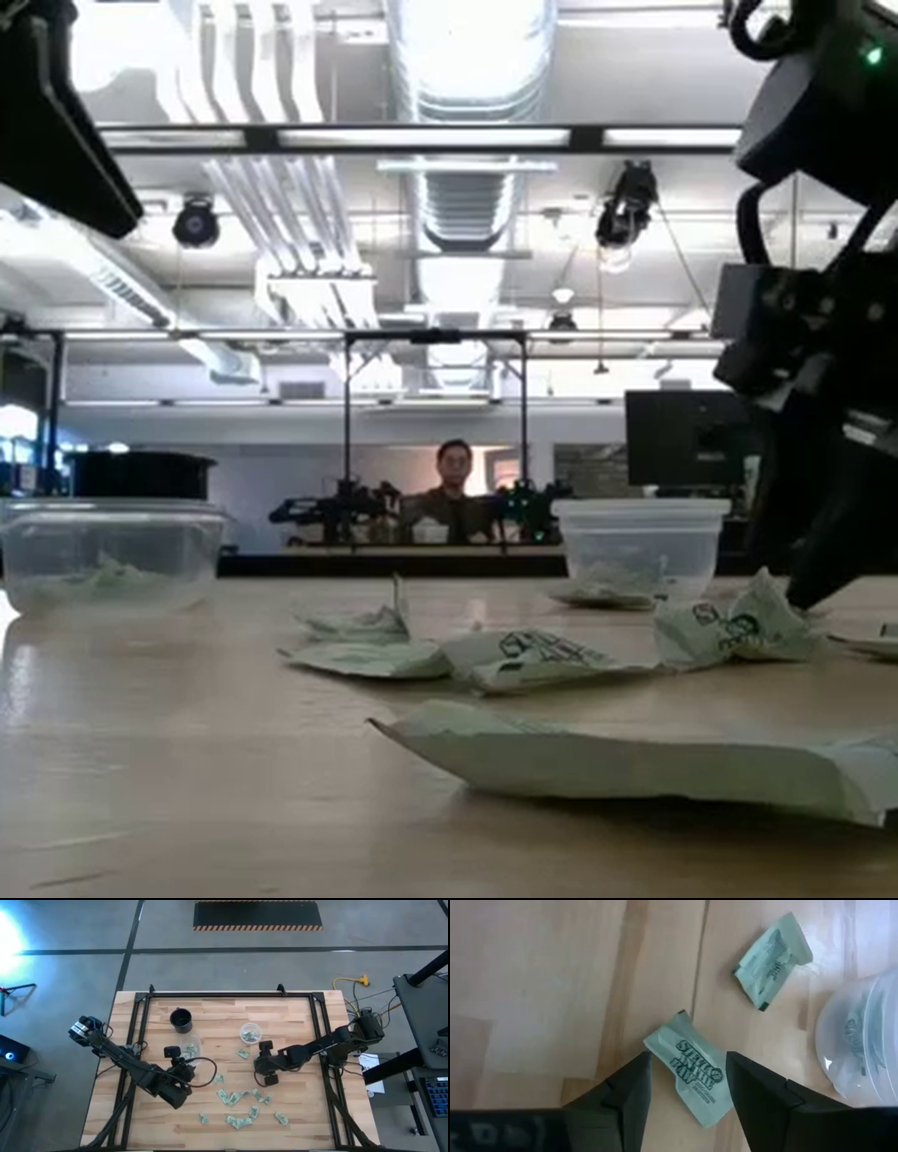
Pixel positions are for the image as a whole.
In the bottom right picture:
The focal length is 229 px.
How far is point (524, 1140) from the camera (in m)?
0.037
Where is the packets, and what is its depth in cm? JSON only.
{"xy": [694, 1066], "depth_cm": 11.7}
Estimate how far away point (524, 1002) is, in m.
0.096
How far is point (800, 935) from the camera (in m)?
0.148
